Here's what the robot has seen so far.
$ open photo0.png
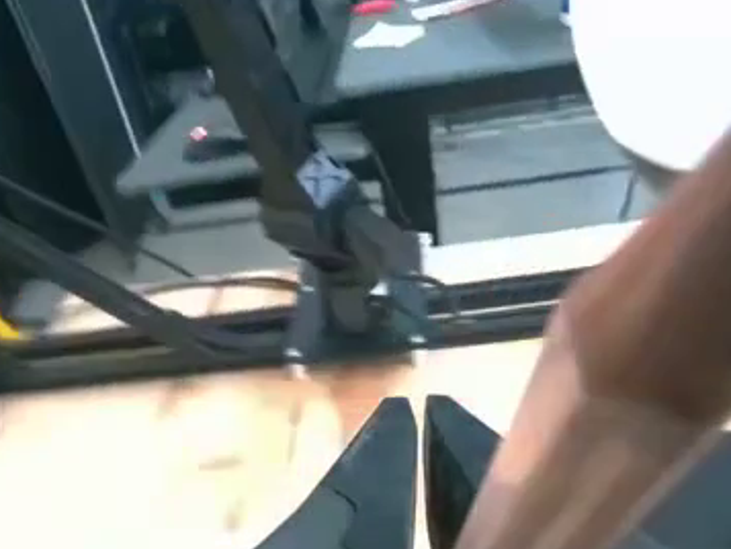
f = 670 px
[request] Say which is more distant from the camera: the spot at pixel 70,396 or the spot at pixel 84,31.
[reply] the spot at pixel 84,31
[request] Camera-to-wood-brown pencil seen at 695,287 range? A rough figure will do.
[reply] approx. 45 millimeters
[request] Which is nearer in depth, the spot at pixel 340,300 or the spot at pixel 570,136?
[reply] the spot at pixel 340,300
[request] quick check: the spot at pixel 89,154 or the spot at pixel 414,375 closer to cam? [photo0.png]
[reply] the spot at pixel 414,375
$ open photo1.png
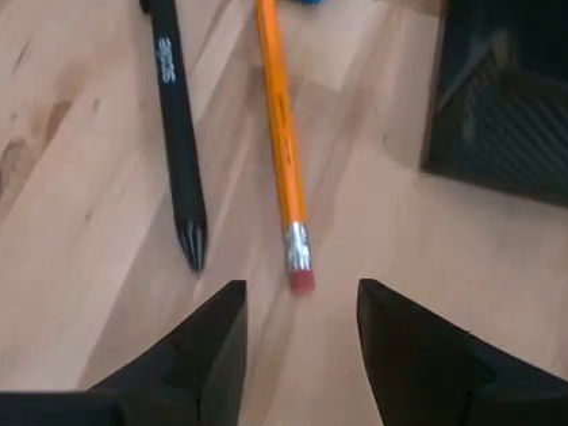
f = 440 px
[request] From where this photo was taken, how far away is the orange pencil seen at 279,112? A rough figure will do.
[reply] approx. 152 millimeters
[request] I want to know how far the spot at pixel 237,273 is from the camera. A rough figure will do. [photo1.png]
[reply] approx. 135 millimeters
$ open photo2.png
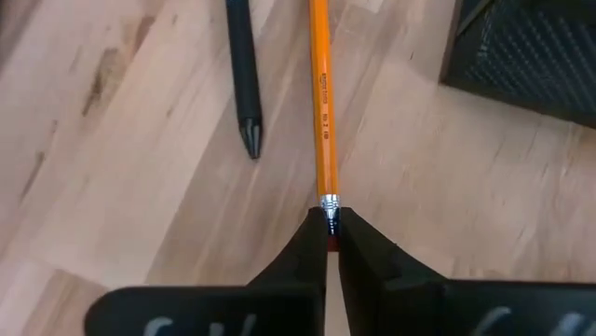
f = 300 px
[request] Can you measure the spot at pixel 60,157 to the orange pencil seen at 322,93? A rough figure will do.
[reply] approx. 105 millimeters
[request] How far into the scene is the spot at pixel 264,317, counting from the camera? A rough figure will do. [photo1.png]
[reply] approx. 131 millimeters
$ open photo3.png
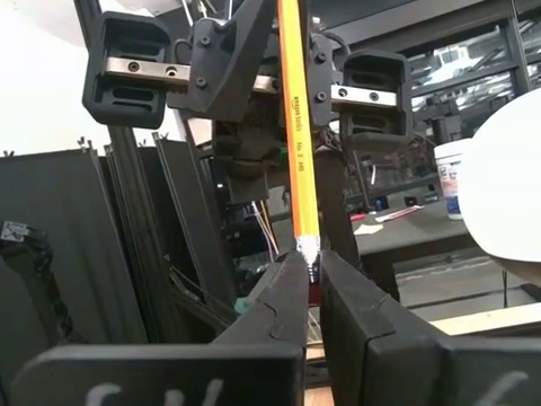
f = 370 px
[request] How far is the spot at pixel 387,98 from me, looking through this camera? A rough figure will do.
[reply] approx. 207 millimeters
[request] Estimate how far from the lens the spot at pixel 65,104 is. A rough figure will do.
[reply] approx. 2491 millimeters
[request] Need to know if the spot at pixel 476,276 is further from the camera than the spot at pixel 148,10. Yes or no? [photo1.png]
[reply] no
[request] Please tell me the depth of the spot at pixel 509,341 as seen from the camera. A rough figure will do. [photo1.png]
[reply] approx. 136 millimeters
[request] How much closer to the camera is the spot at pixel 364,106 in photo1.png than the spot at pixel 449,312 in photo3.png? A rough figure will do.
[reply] 2317 millimeters
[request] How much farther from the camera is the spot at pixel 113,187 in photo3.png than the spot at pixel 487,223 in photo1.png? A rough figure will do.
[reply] 2279 millimeters
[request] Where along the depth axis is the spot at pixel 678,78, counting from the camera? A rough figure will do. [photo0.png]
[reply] approx. 224 millimeters
